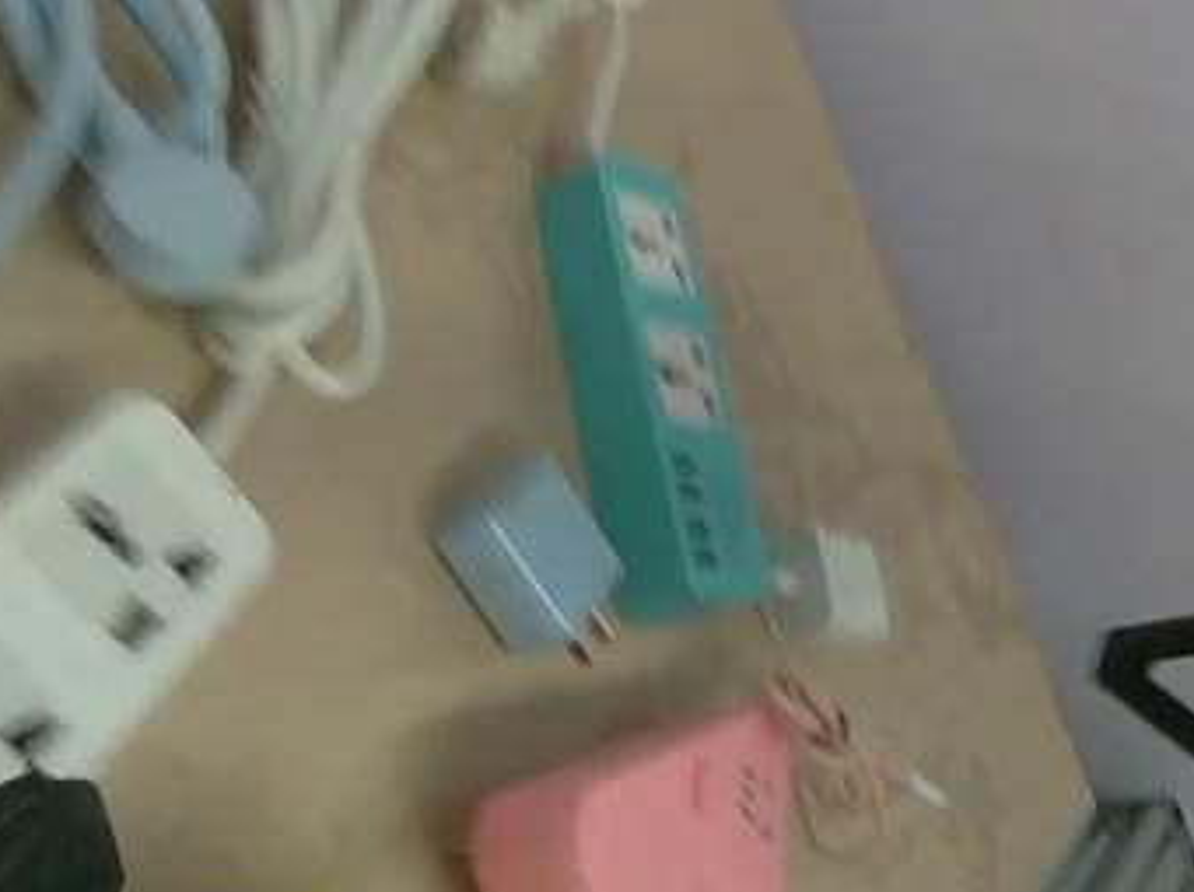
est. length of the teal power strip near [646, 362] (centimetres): 15.8
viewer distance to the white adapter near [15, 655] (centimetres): 25.0
